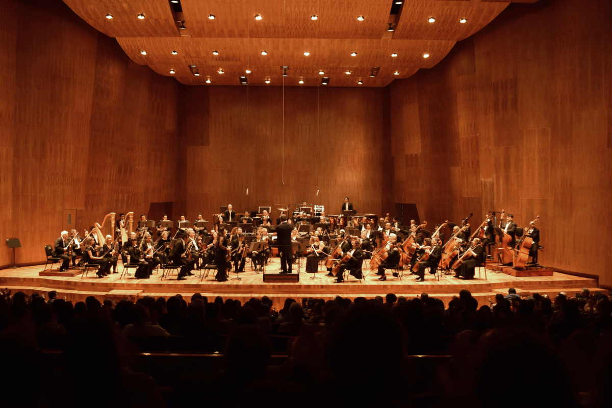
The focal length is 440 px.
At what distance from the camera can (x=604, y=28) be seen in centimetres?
989

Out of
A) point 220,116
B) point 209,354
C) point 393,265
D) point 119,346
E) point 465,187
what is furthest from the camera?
point 220,116

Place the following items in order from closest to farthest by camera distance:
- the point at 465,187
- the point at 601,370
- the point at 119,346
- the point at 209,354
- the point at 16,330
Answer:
the point at 601,370
the point at 119,346
the point at 16,330
the point at 209,354
the point at 465,187

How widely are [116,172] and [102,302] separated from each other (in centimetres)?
678

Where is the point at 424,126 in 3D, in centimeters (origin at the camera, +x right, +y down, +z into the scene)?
(442, -291, 1647)

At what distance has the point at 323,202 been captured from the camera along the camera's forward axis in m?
19.1

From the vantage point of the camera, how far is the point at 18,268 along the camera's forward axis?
11.7 m

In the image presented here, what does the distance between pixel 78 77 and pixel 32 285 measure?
20.2 feet

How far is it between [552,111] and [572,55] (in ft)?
4.48

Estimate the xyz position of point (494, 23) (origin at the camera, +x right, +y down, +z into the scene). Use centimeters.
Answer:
(532, -509, 1242)

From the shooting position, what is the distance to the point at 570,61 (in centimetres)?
1059

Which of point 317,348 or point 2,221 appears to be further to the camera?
point 2,221

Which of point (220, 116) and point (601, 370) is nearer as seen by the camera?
point (601, 370)

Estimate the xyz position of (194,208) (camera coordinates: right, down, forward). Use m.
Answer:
(-4.78, 0.21, 18.89)

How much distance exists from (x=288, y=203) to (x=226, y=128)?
4230 mm

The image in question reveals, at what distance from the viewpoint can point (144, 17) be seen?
436 inches

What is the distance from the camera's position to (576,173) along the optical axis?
1057cm

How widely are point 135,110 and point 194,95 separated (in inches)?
140

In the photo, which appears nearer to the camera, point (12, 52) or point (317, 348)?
point (317, 348)

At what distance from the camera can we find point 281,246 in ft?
33.3

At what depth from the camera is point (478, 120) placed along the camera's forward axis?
13.3 m

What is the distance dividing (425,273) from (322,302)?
279 inches

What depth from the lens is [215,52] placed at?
14.2m
